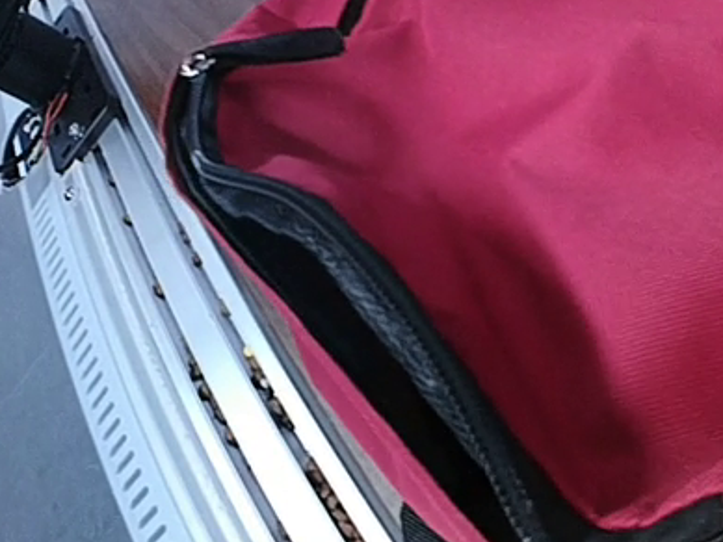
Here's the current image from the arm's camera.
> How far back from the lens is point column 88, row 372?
33.9 centimeters.
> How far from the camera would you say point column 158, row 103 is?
37.7 centimeters.
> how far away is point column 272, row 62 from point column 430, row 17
6.4 centimeters.
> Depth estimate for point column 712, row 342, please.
15.0 centimeters.
